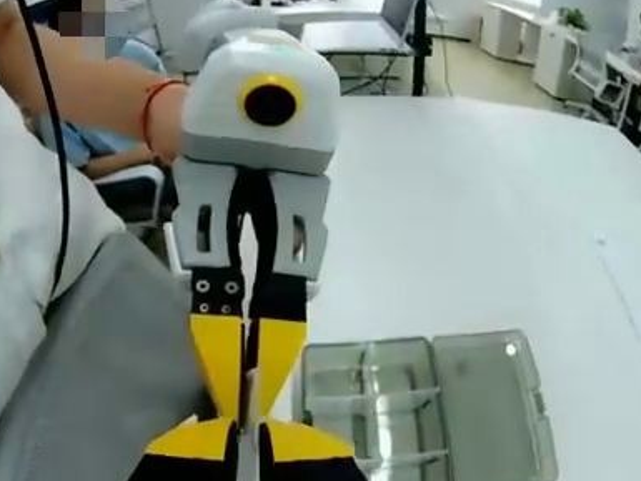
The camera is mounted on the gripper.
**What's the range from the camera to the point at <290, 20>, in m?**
1.842

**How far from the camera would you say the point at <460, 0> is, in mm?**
3671

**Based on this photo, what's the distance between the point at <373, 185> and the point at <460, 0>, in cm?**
482.9

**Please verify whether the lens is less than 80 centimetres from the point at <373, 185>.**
yes

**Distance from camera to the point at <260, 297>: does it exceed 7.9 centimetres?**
yes

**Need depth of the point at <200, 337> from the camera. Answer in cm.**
13.3

